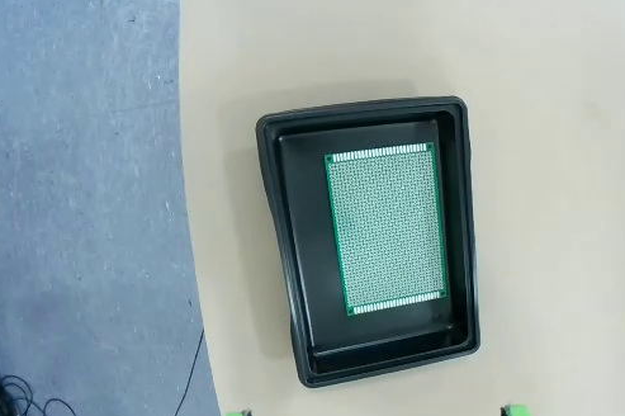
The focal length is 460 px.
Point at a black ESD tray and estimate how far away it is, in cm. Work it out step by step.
Position in the image: (340, 346)
Endpoints: (358, 103), (394, 371)
Size in pixels = sqrt((394 - 358)^2 + (371 - 103)^2) = 270 px
Actual size: about 19.1 cm
Depth = focal length * actual size / size in pixels = 460 * 19.1 / 270 = 32.5 cm
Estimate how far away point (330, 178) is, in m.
0.31
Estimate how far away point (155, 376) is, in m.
1.20
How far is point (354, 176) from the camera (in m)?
0.31
